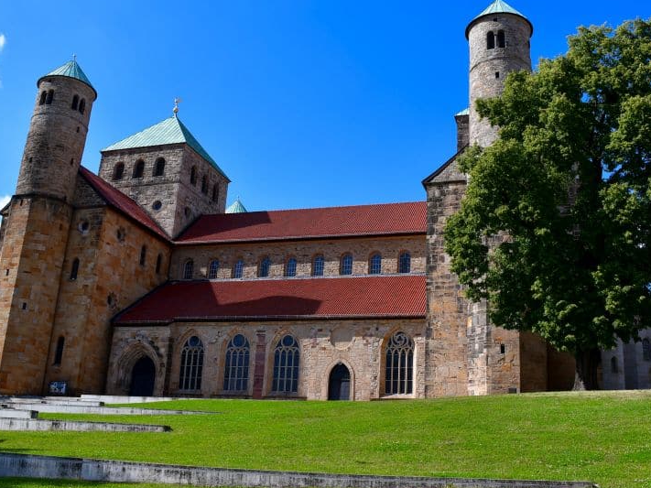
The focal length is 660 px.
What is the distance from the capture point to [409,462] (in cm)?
1481

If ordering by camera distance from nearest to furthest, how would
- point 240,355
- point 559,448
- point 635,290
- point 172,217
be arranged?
point 559,448 → point 635,290 → point 240,355 → point 172,217

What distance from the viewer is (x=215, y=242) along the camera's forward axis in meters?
45.6

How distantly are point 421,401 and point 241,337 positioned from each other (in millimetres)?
15628

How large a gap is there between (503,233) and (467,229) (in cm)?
526

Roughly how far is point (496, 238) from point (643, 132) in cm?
974

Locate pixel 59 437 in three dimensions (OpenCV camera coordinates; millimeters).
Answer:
(-7669, 5589, 19645)

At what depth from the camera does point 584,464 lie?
45.2ft

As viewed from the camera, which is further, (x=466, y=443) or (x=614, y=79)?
(x=614, y=79)

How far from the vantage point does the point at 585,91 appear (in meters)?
26.7

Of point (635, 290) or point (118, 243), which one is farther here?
point (118, 243)

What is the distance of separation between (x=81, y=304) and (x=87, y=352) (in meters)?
2.78

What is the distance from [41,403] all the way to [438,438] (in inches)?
788

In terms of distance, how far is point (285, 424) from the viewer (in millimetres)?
21656

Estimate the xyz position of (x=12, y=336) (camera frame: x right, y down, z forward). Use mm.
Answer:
(-17074, 5044, 37108)

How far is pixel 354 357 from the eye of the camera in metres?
35.9

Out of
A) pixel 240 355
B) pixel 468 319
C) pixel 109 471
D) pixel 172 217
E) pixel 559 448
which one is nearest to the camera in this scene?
pixel 109 471

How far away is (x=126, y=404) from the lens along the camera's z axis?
31.7 metres

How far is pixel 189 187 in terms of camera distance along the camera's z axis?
51022 mm

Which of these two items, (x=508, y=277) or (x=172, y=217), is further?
(x=172, y=217)

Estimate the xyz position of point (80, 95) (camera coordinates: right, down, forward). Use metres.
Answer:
(-15.62, -9.47, 42.81)

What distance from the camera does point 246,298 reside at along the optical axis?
41179mm

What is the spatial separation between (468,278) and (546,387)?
706cm
